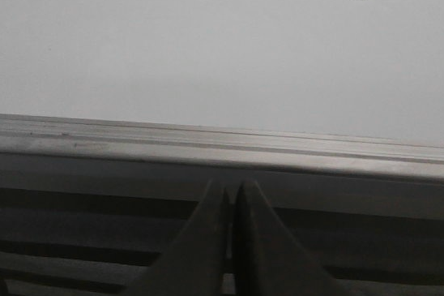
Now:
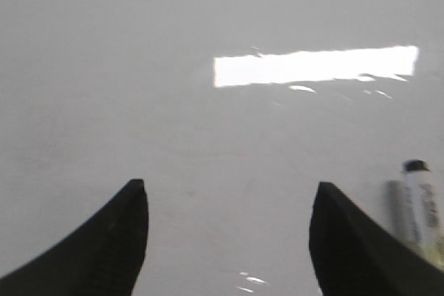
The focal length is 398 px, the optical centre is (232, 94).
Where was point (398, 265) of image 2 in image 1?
on the gripper
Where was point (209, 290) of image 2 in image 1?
[345, 10]
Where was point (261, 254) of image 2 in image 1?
out of view
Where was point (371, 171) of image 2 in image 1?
out of view
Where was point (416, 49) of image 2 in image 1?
out of view
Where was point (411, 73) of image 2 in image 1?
out of view
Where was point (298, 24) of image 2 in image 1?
out of view
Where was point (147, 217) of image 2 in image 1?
on the gripper
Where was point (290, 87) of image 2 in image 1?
out of view
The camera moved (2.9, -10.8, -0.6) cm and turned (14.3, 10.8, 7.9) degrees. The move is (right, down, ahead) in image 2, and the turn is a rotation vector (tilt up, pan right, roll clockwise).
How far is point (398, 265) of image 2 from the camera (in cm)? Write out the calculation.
Same point in image 1: it moves with the camera, so can't triangulate
Depth by eye ≈ 7.4 cm
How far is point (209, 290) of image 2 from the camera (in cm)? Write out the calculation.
Same point in image 1: (345, 10)
Lens distortion: small
Without the rotation = (345, 10) rotated by (-14.3, -10.8, -7.9) degrees = (260, 103)
Parallax in y = 103 - 290 = -187 px
Pixels from centre = 103 - 94 = 9 px
Depth = (focal length * move down - pixels from centre * move ahead) / parallax = (398 * (-10.8) - 9 * (-0.6)) / (-187) = (-4298.4 - (-5.4)) / (-187) = -4293 / (-187) = 23.0 cm
